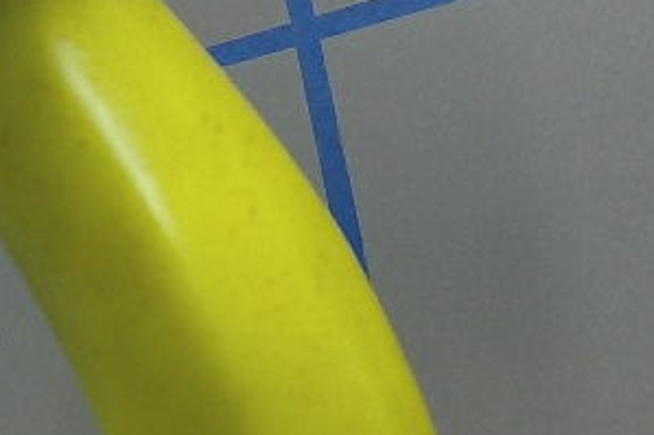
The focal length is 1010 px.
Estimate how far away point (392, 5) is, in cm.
39.2
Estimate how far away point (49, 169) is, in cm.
13.3
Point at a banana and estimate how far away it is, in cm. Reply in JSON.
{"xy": [202, 287], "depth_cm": 12.3}
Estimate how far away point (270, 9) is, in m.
0.41
